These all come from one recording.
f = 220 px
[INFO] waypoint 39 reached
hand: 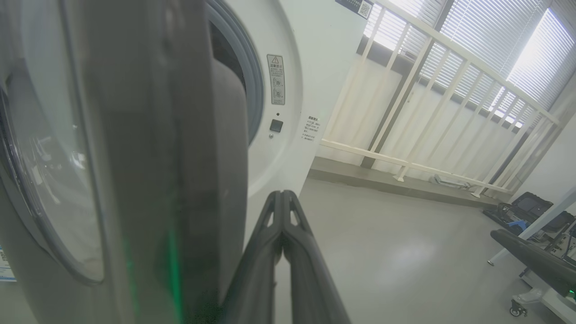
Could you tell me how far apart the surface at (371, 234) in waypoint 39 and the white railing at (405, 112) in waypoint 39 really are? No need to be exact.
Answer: 1.0 m
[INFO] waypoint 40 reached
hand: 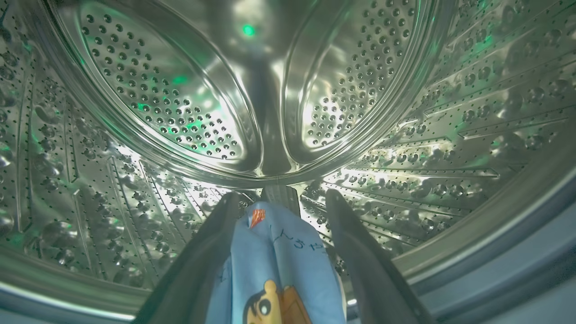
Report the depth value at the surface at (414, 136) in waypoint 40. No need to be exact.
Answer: 0.3 m
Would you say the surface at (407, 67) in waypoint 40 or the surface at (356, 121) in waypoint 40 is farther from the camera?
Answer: The surface at (356, 121) in waypoint 40
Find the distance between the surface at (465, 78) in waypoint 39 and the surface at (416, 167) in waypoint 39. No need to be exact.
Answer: 0.7 m
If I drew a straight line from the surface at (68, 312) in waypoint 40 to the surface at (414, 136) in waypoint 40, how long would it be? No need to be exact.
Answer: 0.4 m
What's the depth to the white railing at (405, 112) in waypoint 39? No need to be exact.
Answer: 1.6 m
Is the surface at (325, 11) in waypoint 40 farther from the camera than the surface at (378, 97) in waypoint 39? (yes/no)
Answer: No
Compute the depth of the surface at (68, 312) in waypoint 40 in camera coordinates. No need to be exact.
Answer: 0.1 m
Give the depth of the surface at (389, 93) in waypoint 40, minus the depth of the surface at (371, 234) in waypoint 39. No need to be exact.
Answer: -0.8 m
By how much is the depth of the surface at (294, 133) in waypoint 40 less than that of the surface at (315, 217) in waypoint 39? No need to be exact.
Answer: 0.7 m
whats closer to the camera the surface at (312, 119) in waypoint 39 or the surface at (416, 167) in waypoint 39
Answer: The surface at (312, 119) in waypoint 39
